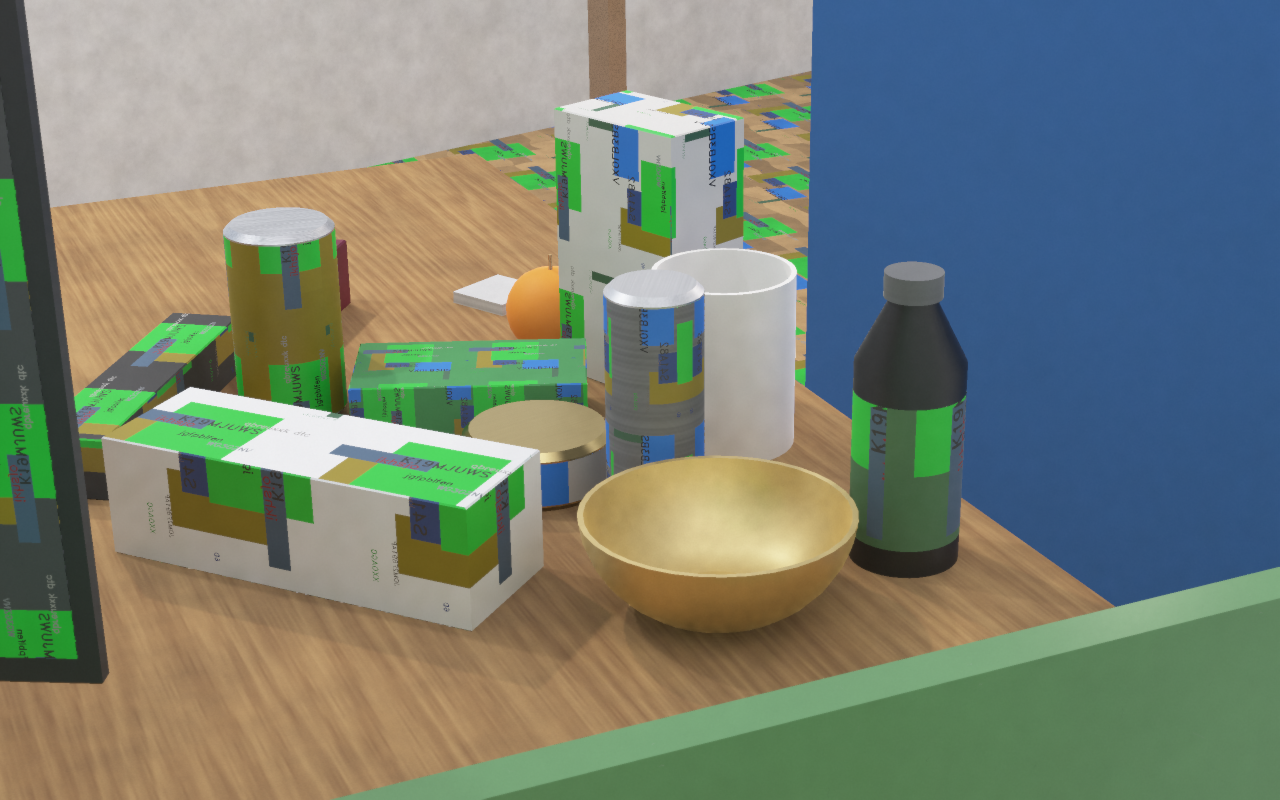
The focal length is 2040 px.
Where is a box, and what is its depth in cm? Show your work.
Pixel: (328, 505)
Edge pixels: (105, 468), (542, 547)
Apparent size = √((542 − 105)² + (547 − 468)²) = 444 px
Physical size ≈ 23.2 cm
Depth = focal length × physical size ÷ apparent size = 2040 × 23.2 ÷ 444 = 106.6 cm
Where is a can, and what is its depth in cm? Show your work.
Pixel: (653, 368)
Edge pixels: (653, 269), (653, 461)
Apparent size = 461 − 269 = 192 px
Physical size ≈ 10.1 cm
Depth = focal length × physical size ÷ apparent size = 2040 × 10.1 ÷ 192 = 107.3 cm
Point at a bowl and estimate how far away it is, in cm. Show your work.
Pixel: (717, 537)
Edge pixels: (583, 544), (852, 544)
Apparent size = 852 − 583 = 269 px
Physical size ≈ 12.8 cm
Depth = focal length × physical size ÷ apparent size = 2040 × 12.8 ÷ 269 = 97.1 cm
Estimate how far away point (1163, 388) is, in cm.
151.3
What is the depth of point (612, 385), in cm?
107.3
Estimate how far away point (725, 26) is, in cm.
531.7
